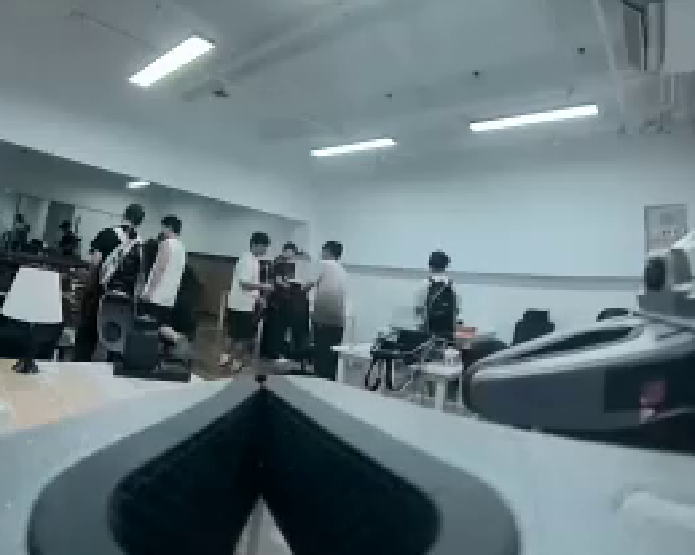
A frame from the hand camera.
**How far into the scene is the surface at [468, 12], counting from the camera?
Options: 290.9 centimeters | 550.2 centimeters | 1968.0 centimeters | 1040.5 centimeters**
290.9 centimeters

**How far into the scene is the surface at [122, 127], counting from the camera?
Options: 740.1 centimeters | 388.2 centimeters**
388.2 centimeters

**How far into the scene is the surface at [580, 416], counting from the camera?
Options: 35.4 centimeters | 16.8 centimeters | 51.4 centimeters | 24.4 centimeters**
16.8 centimeters

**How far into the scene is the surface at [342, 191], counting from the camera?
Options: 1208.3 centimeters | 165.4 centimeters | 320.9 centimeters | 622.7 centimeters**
622.7 centimeters

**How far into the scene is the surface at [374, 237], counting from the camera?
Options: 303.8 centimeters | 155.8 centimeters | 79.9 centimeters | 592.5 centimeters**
592.5 centimeters

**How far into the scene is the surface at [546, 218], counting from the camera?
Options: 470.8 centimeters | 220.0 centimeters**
470.8 centimeters

